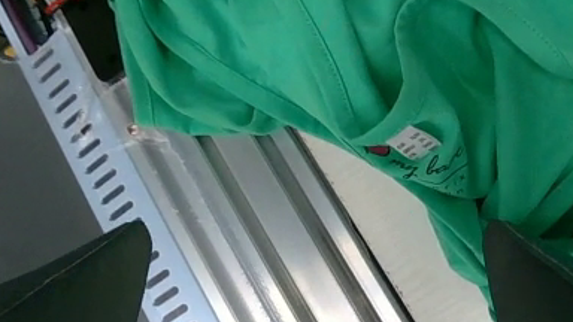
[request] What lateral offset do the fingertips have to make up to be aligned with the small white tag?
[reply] 0.038 m to the right.
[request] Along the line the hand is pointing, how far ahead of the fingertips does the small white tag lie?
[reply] 0.075 m.
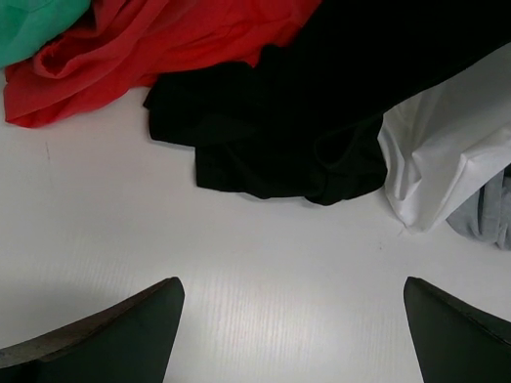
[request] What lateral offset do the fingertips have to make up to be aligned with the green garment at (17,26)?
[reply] 0.178 m to the left.
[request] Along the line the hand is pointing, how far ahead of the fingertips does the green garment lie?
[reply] 0.178 m.
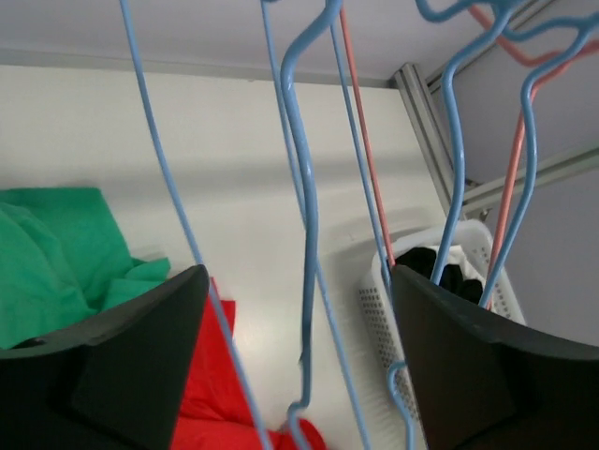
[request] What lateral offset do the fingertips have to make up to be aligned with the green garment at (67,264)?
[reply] 0.257 m to the left.
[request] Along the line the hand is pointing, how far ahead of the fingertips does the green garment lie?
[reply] 0.143 m.
